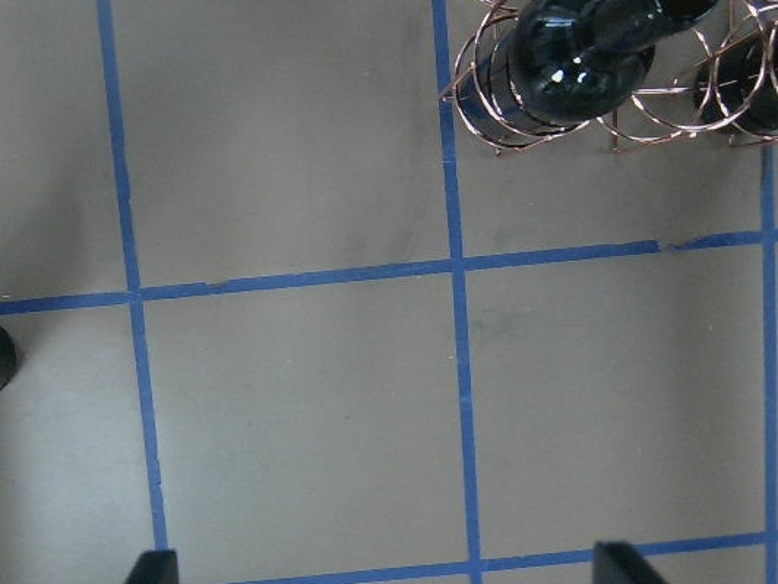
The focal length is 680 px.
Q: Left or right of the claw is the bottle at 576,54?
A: right
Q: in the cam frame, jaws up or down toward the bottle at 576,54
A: up
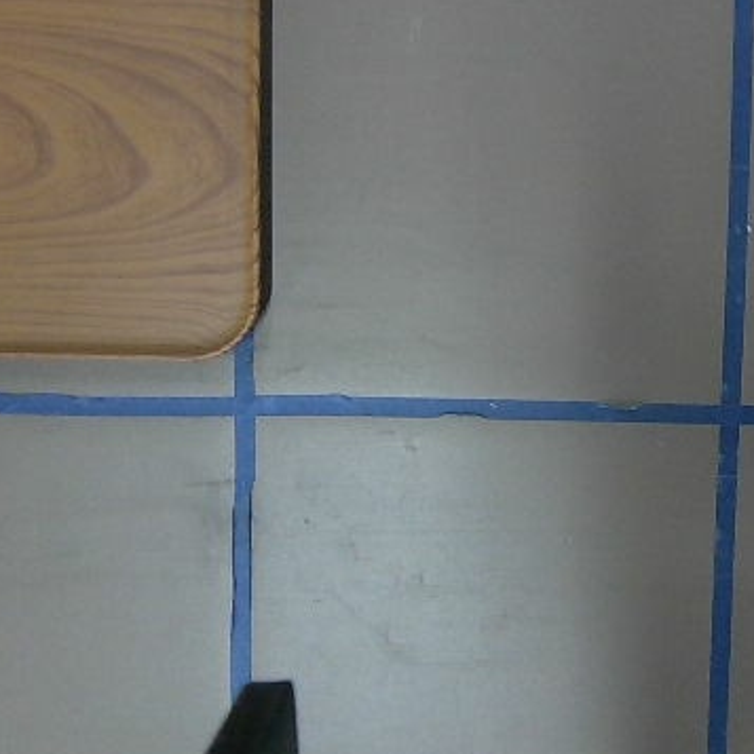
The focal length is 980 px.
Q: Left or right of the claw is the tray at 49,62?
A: left
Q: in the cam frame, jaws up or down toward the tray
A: up
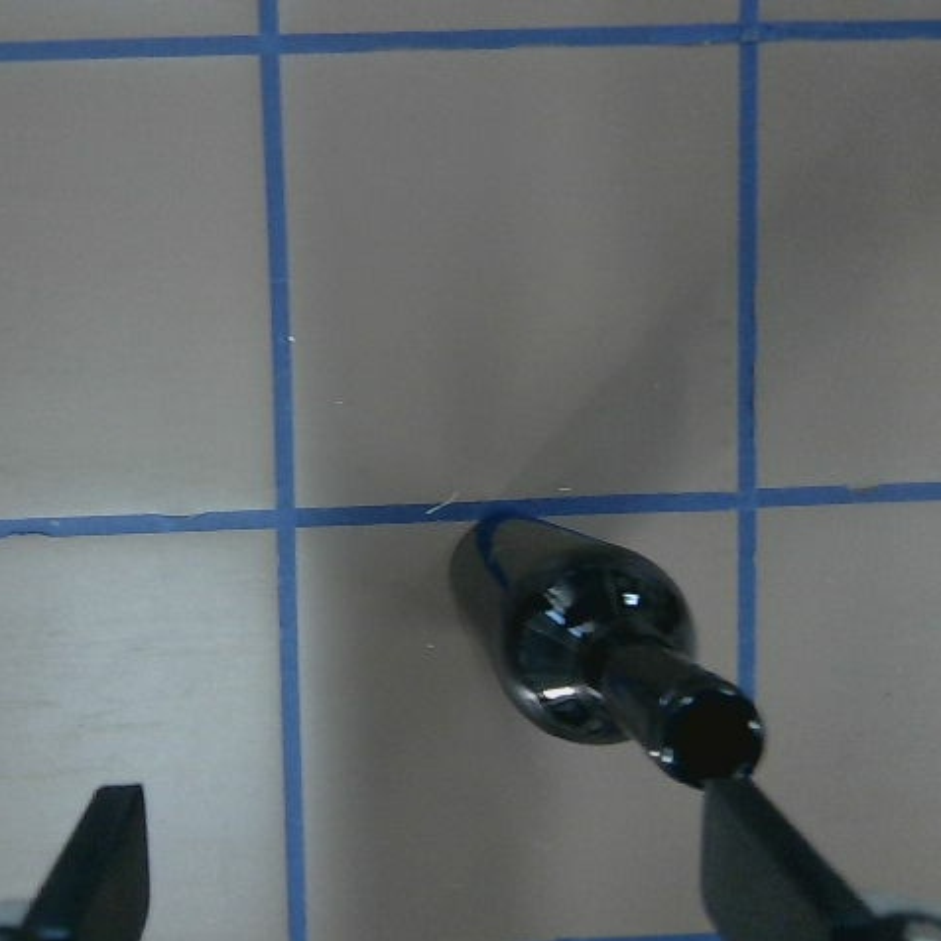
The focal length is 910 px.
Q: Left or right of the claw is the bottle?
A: right
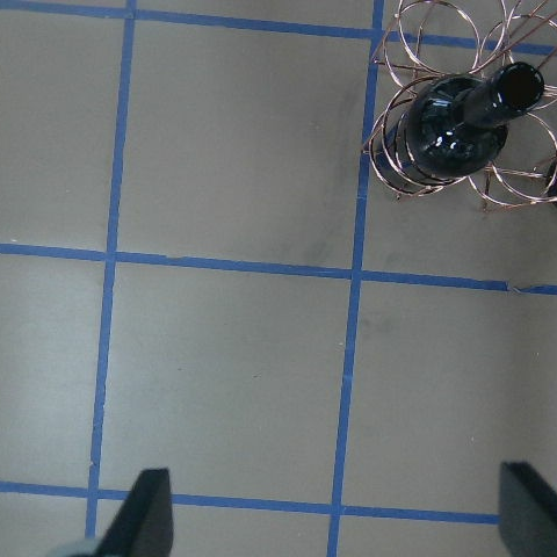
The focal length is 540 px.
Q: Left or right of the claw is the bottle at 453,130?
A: right
